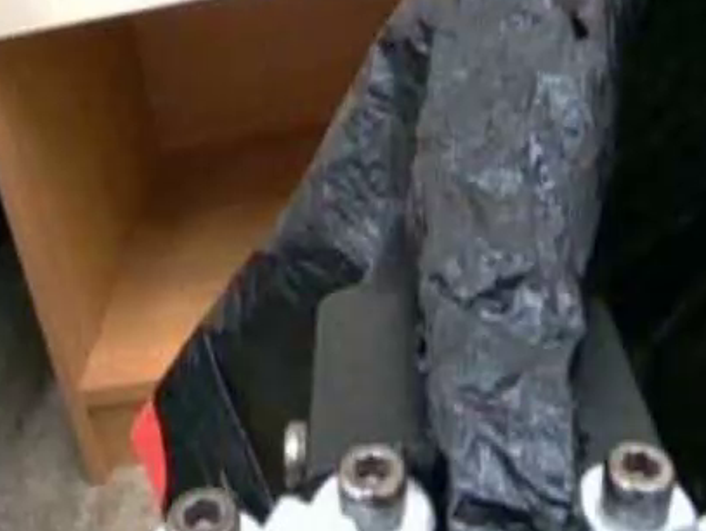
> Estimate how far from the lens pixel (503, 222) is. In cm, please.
Its depth is about 10.8 centimeters.
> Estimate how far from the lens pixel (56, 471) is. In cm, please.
Its depth is about 66.9 centimeters.
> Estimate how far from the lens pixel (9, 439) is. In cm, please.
Its depth is about 69.1 centimeters.
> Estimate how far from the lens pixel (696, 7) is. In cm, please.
Its depth is about 16.6 centimeters.
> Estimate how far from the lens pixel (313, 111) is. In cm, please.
Its depth is about 88.7 centimeters.
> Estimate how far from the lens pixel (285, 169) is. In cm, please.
Its depth is about 82.6 centimeters.
